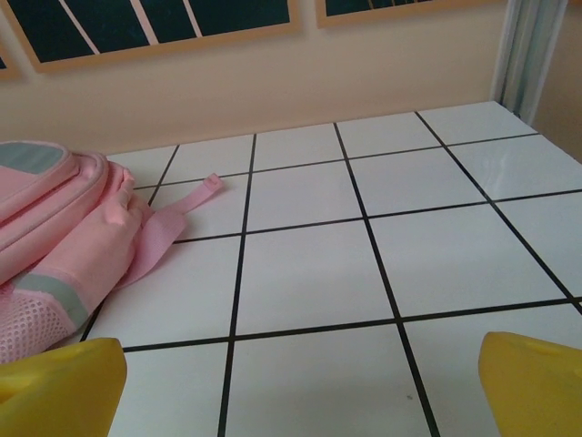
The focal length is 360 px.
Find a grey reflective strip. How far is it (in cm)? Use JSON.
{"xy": [35, 282], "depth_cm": 20.5}
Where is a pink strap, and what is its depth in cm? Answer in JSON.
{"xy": [165, 227], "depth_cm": 27.5}
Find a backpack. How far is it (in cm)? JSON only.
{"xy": [82, 237], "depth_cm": 23.0}
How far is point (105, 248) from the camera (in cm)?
23.1
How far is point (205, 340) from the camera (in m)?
0.22
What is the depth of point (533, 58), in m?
0.41
